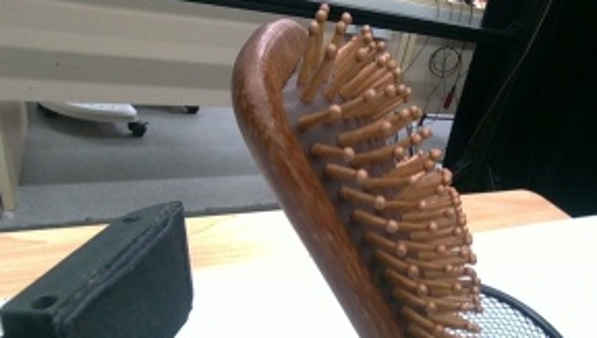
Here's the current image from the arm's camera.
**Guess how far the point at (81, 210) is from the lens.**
138.4 cm or so.

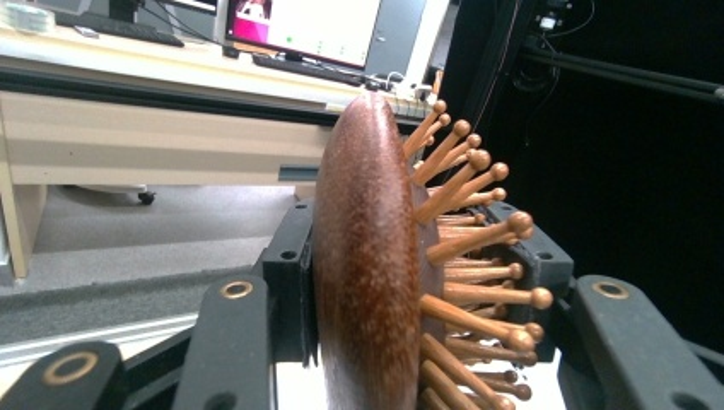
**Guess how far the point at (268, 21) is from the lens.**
145.2 cm or so.

